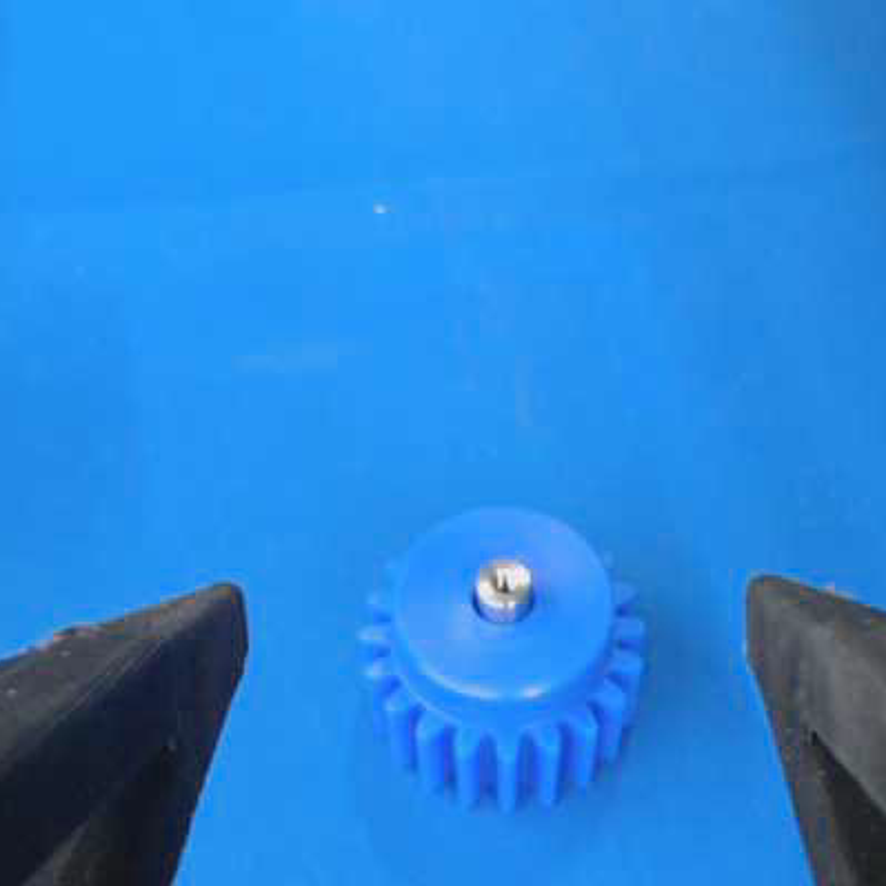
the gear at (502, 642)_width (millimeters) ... 65
